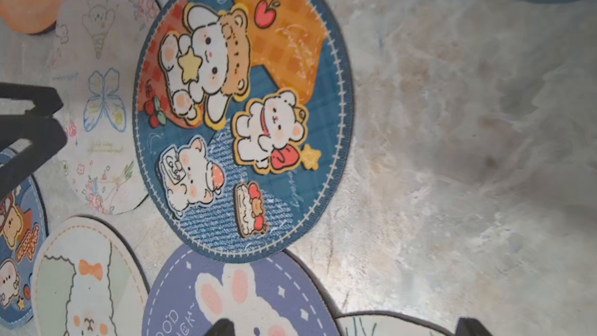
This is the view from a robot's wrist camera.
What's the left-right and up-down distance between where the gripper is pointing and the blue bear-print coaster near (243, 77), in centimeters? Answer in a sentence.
To point right at the blue bear-print coaster near (243, 77), I need to shift 7.0 cm left and 3.4 cm up.
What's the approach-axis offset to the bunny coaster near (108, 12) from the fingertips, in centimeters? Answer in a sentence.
The gripper's remaining advance to be level with the bunny coaster near (108, 12) is 22.3 cm.
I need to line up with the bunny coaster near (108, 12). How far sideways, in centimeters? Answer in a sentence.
The side-to-side move that centers the gripper on the bunny coaster near (108, 12) is 20.2 cm left.
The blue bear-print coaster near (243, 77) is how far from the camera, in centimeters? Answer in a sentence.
Relative to the camera, the blue bear-print coaster near (243, 77) sits at a depth of 21.1 cm.
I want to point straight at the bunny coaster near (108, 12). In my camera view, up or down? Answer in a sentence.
To line up on the bunny coaster near (108, 12), the camera view shows the gripper should go up.
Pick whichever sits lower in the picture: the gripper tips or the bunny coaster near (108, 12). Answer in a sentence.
In the picture, the gripper tips appear lower than the bunny coaster near (108, 12).
